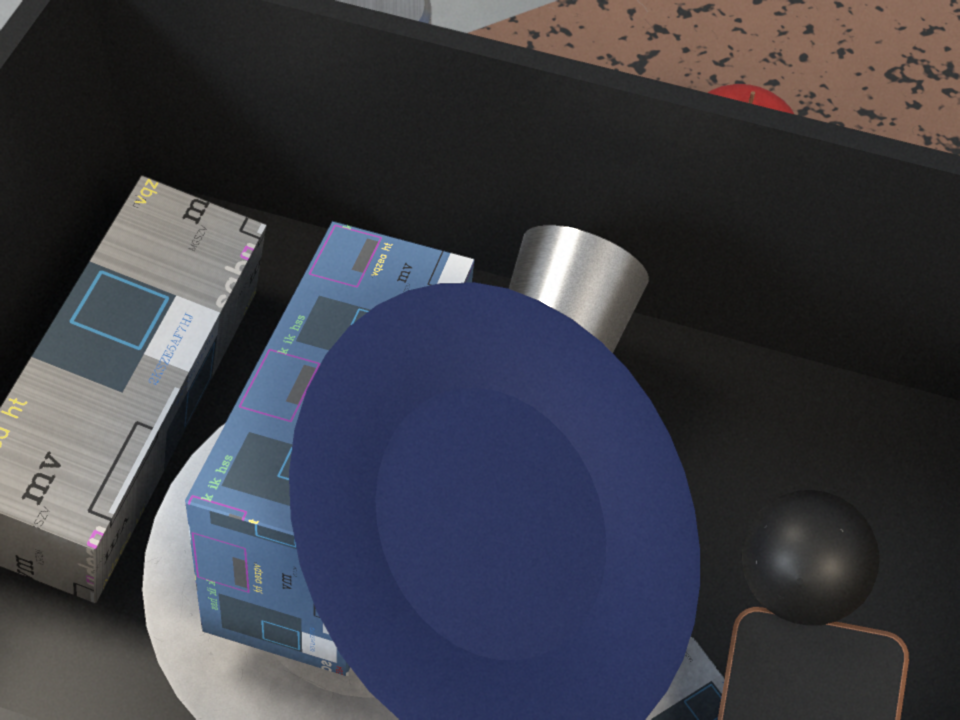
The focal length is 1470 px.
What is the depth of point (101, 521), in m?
0.683
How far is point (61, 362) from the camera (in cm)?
72.1
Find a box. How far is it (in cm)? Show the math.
Position in the image: (119, 383)
Endpoints: (14, 571), (204, 201)
Apparent span = √((204 − 14)² + (571 − 201)²) = 416 px
Actual span ≈ 21.5 cm
Distance from the camera = focal length × actual span / apparent span = 1470 × 21.5 / 416 = 76.0 cm
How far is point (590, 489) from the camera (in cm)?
61.9
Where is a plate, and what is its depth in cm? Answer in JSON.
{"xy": [492, 513], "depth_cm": 58.6}
